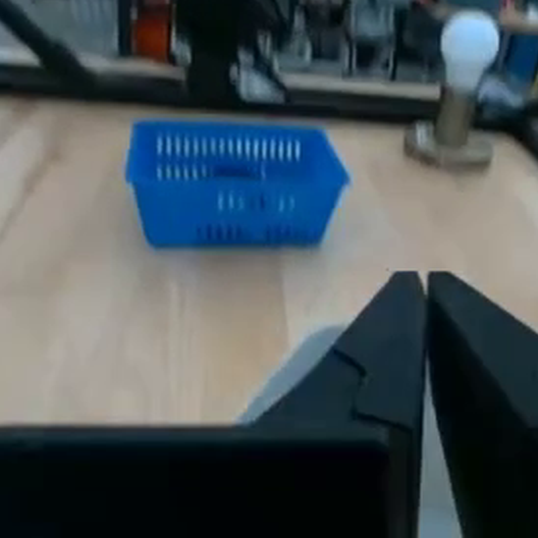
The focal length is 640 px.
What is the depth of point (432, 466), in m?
0.302
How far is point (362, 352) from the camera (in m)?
0.074
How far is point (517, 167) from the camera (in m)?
0.690
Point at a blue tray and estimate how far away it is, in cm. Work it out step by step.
Position in the image: (236, 185)
Opposite edges: (130, 183), (346, 183)
Size in the image = 346 - 130 = 216 px
Actual size: about 14.4 cm
Distance from the camera = focal length * actual size / size in the image = 640 * 14.4 / 216 = 42.7 cm
